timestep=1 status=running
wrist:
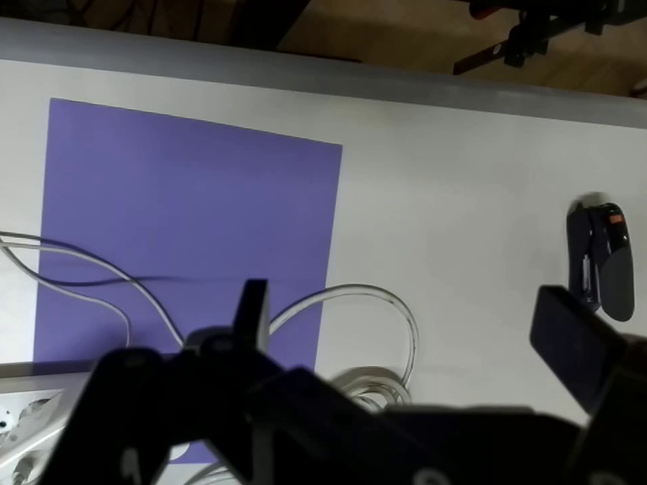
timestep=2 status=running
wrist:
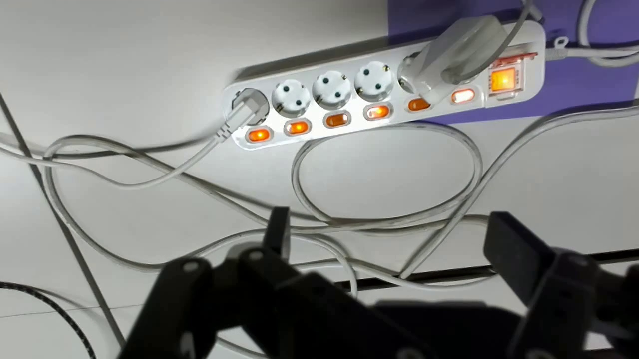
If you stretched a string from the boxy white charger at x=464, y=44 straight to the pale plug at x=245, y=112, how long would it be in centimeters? 20.0cm.
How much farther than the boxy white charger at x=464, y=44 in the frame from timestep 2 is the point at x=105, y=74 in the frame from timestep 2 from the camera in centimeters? 13.1cm.
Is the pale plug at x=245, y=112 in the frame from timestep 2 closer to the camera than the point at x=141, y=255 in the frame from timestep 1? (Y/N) Y.
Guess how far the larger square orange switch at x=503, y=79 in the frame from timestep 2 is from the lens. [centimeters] 35.0cm.
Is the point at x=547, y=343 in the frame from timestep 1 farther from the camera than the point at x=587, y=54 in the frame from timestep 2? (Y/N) N.
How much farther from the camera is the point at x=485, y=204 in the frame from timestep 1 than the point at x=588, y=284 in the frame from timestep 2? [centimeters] 43.0cm.
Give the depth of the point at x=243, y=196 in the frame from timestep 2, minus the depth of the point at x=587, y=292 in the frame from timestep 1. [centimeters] -9.7cm.
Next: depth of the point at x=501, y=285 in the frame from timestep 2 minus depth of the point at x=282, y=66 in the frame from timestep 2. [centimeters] 10.6cm.
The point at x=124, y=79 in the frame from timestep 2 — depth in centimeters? 40.2cm.
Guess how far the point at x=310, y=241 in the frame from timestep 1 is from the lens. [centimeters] 48.3cm.
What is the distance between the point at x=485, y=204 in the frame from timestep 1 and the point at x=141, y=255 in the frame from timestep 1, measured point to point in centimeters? 35.2cm.
